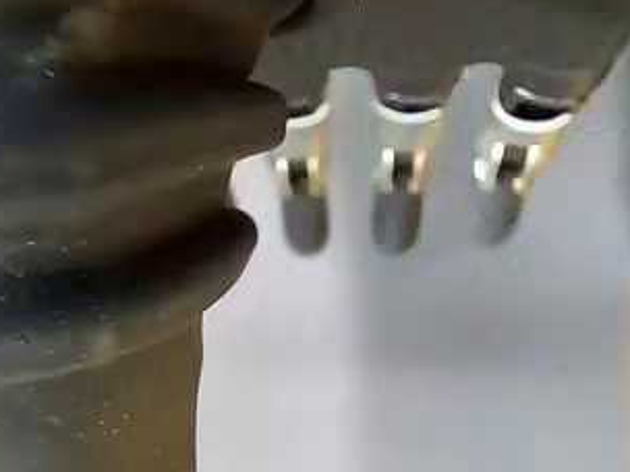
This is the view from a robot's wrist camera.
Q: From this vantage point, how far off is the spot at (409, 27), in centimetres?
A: Roughly 9.5 centimetres.
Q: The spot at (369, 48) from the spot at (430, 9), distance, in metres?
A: That's roughly 0.013 metres.
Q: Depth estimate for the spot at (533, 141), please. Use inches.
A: I'd say 5.5 inches.
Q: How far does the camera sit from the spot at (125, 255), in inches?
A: 2.6 inches.
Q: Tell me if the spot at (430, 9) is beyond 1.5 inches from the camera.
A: Yes.
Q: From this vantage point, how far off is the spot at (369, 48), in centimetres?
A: 10.0 centimetres or so.
